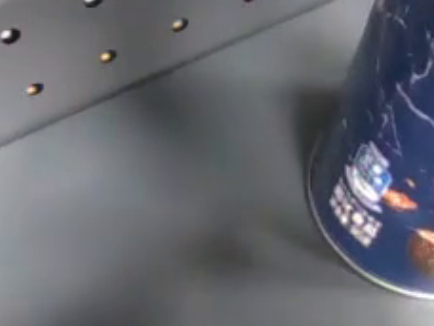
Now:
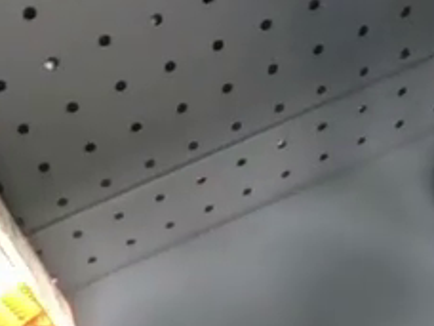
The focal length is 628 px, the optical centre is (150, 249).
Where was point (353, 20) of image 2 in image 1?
out of view
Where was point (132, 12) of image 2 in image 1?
out of view
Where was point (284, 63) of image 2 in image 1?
out of view
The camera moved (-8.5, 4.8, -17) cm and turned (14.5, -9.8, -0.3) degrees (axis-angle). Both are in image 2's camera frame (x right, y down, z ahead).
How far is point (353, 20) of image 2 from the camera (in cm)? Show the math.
Match in image 1: out of view, so can't triangulate
Depth ≈ 34.1 cm
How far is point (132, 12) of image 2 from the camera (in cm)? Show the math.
Match in image 1: out of view, so can't triangulate
Depth ≈ 29.9 cm
